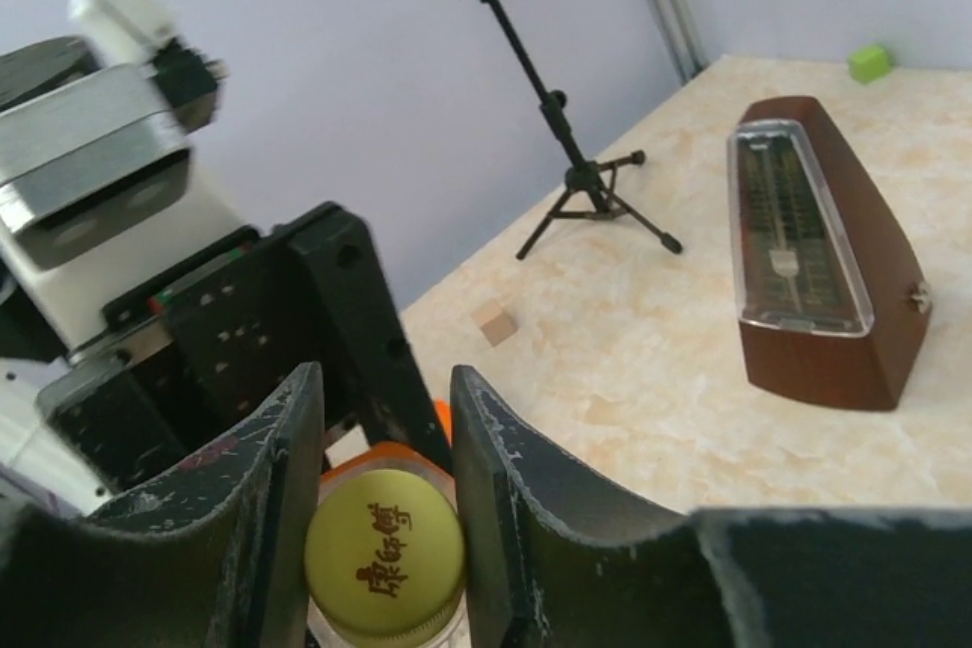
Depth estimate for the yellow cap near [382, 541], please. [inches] 4.3
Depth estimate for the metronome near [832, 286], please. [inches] 15.2
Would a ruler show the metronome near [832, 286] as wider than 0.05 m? yes
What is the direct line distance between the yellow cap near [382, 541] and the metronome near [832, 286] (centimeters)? 38.1
